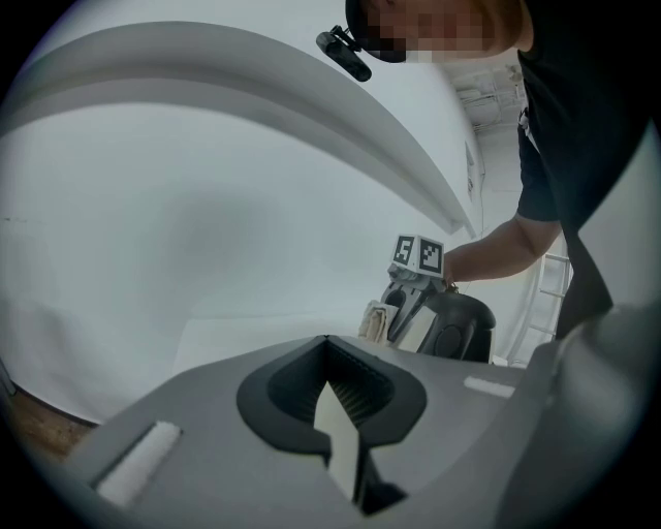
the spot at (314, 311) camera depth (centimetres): 51.0
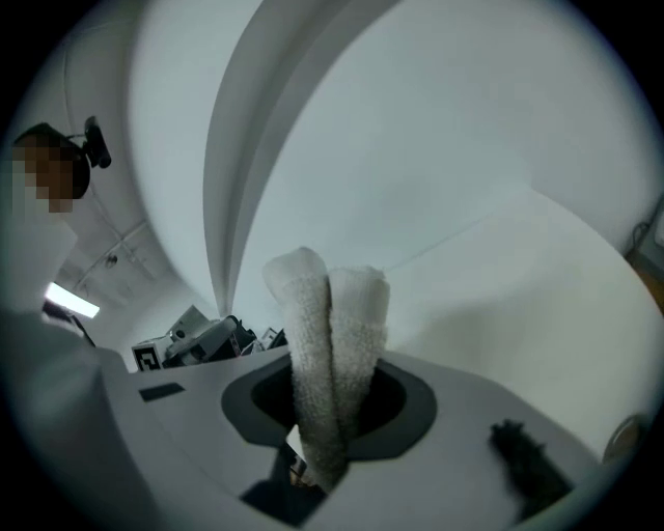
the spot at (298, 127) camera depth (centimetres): 33.8
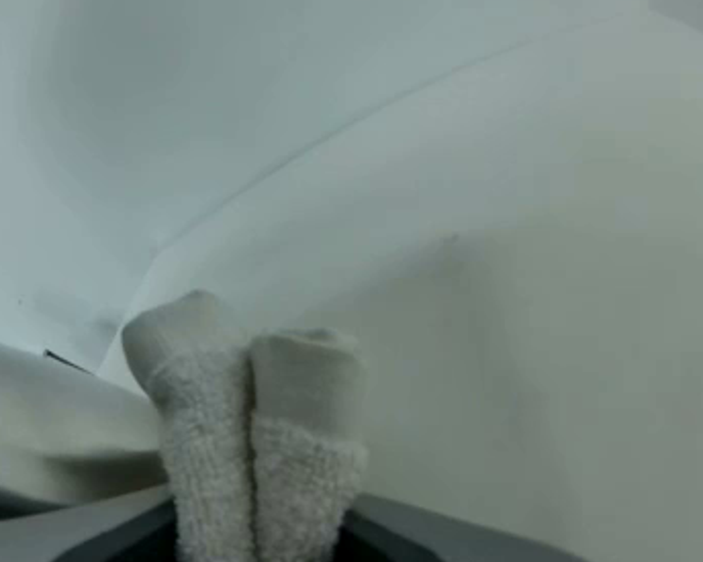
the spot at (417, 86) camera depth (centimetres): 30.0
